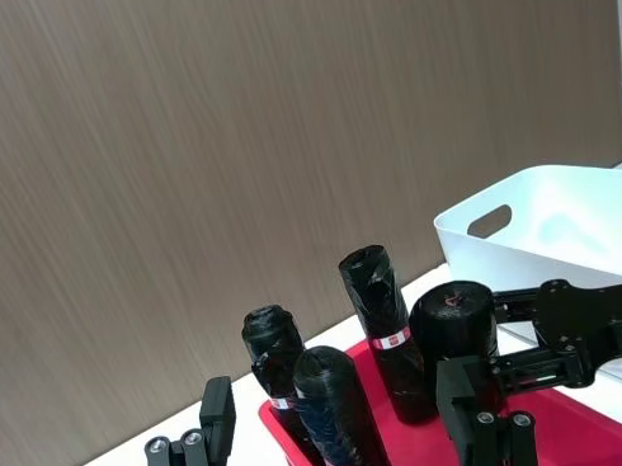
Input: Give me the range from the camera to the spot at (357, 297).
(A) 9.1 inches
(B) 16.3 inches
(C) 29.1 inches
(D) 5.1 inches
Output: (B)
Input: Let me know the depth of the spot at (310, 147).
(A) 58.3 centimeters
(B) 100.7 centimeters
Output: (A)
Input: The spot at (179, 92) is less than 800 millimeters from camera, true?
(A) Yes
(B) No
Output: (A)
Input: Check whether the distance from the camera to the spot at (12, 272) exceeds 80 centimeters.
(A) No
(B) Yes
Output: (A)
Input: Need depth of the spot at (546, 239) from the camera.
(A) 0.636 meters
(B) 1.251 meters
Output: (A)
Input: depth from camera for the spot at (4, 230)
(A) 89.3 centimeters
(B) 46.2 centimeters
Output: (B)
